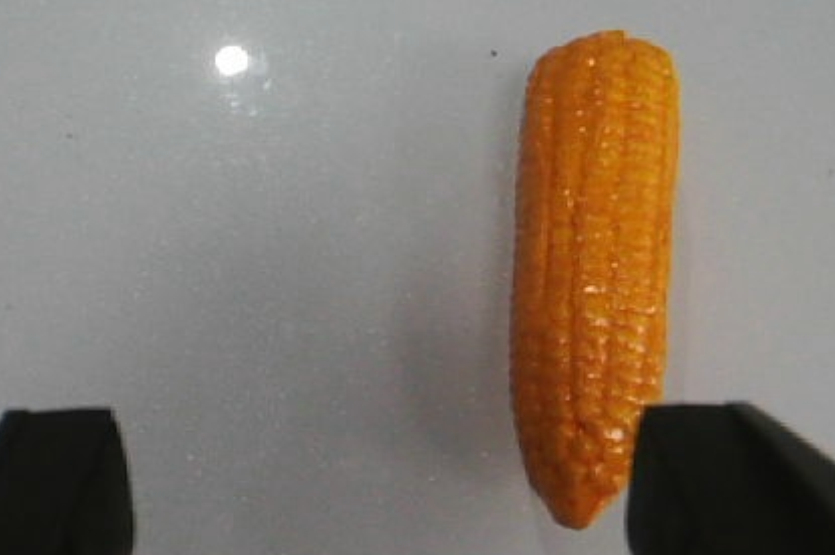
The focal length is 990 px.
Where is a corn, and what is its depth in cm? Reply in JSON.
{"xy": [600, 113], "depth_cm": 26.8}
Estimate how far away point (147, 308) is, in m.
0.297
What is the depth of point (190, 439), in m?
0.282
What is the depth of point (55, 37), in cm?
33.4
